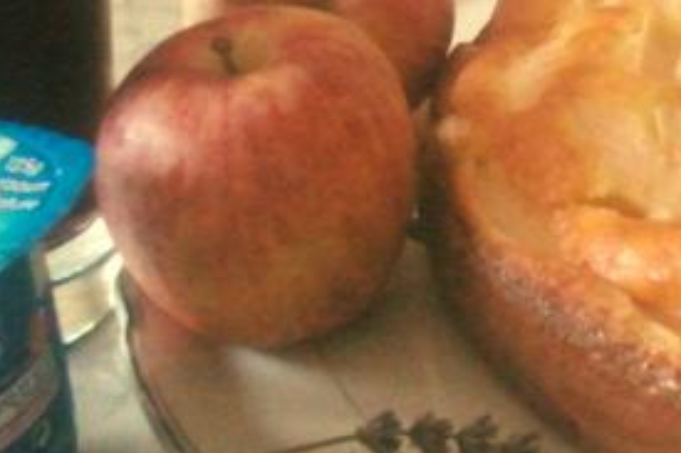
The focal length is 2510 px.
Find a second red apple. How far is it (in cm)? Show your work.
Location: (258, 174)
Edges: (236, 342), (283, 6)
Apparent size = √((283 − 236)² + (342 − 6)²) = 339 px
Physical size ≈ 7.0 cm
Distance = focal length × physical size / apparent size = 2510 × 7.0 / 339 = 51.8 cm
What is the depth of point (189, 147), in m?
0.508
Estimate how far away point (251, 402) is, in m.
0.515
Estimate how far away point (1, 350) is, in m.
0.467
